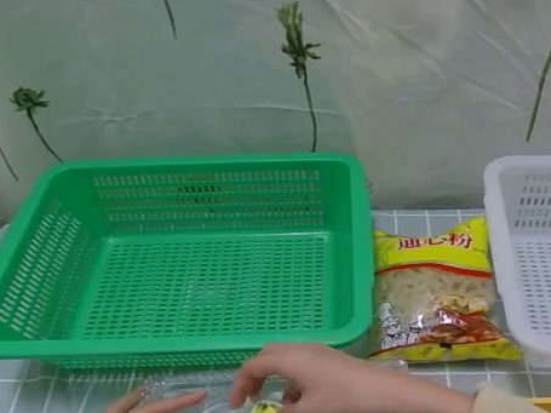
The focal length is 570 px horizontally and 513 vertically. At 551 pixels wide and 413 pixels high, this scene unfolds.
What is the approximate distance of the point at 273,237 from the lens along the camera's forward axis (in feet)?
2.250

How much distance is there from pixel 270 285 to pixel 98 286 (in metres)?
0.188

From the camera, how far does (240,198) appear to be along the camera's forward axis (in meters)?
0.766

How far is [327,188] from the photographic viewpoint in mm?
638

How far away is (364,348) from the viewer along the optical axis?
54.0 centimetres

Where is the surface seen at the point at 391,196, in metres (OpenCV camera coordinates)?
(0.148, -0.015, 0.718)

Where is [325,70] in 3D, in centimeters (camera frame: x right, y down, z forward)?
(5.2, -15.0, 59.1)

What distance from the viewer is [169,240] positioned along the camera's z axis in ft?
2.299

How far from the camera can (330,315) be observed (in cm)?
57.8

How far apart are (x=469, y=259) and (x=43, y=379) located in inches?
17.56

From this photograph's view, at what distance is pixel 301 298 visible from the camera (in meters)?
0.609

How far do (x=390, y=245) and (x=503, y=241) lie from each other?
0.126m

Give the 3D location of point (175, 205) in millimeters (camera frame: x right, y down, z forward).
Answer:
(-127, 0, 765)

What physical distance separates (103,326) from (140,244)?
125 millimetres

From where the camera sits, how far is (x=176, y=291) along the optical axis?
2.102 ft

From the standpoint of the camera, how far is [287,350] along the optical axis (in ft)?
1.268
